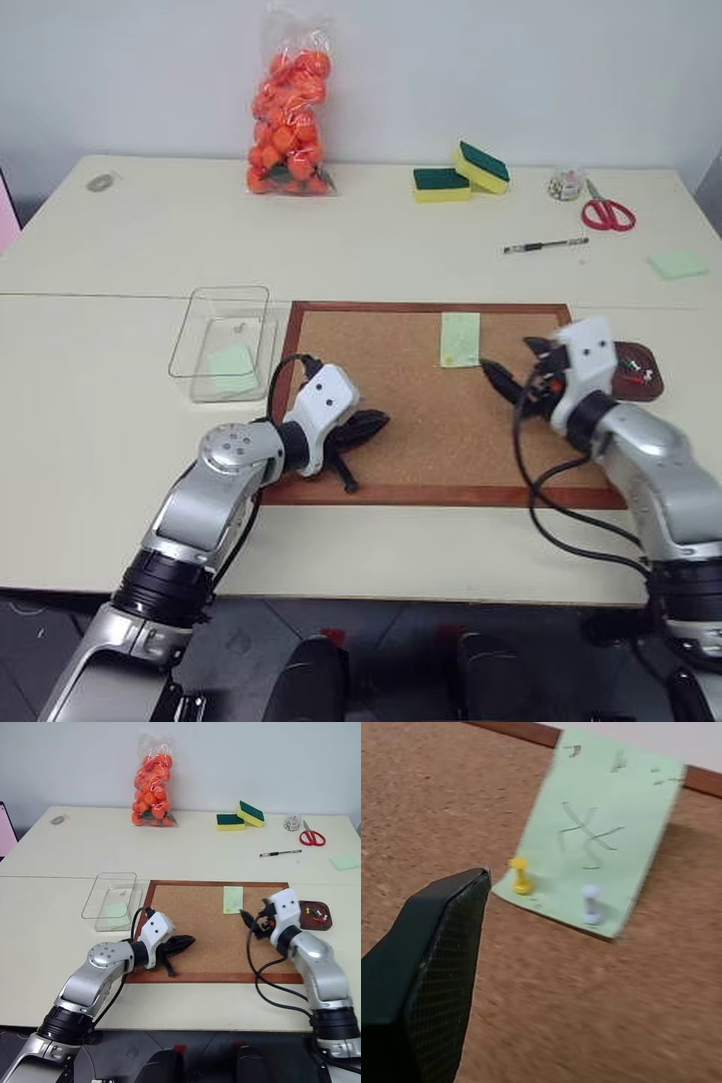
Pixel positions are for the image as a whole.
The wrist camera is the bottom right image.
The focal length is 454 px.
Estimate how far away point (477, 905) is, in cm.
9.4
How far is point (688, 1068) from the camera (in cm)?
11.9
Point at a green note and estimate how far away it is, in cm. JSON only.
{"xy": [599, 835], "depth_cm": 17.1}
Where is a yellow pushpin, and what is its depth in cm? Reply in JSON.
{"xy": [520, 876], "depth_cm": 16.4}
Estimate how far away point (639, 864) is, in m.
0.166
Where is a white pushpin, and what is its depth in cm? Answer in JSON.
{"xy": [591, 902], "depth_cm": 16.1}
